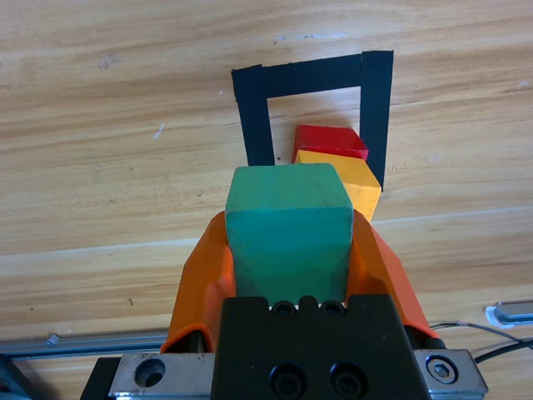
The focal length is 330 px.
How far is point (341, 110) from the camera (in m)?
0.223
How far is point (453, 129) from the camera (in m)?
0.229
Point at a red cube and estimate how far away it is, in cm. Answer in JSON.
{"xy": [321, 139], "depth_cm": 20.7}
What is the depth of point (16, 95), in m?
0.219
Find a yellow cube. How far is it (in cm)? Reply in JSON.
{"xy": [361, 185], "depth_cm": 16.4}
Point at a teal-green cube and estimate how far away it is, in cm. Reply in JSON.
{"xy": [289, 212], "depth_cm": 10.7}
